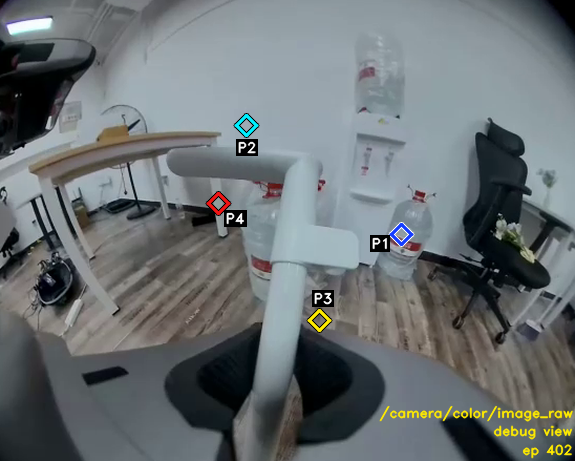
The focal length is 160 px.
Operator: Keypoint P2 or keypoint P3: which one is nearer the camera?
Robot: Keypoint P3 is closer to the camera.
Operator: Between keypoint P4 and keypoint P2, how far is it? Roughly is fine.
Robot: Somewhere around 25 inches.
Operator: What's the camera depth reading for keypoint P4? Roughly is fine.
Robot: Roughly 43 inches from the viewpoint.
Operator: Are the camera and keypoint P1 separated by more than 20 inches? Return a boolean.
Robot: True
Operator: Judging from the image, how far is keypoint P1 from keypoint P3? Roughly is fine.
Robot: It's about 26 inches.
